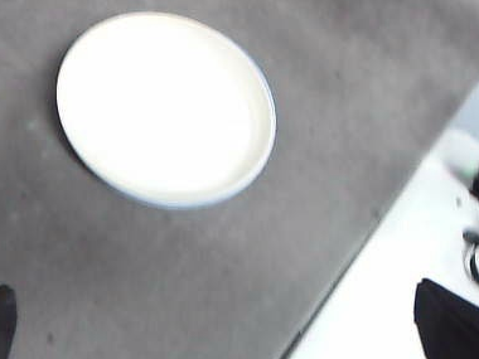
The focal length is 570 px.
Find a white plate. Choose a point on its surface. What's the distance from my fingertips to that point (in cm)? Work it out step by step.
Where the fingertips would meet: at (222, 298), depth ≈ 12.3 cm
White plate: at (167, 110), depth ≈ 54.8 cm
Ahead = object depth − fingertip depth = 54.8 − 12.3 = 42.5 cm
Right of the fingertips ≈ -5.0 cm
Down from the fingertips ≈ -7.8 cm
Total distance = √(ahead² + right² + down²) = √(42.5² + (-5.0)² + (-7.8)²) = 43.5 cm
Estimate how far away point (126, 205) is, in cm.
51.0
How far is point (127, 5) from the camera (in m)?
0.598
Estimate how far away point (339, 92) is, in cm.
61.6
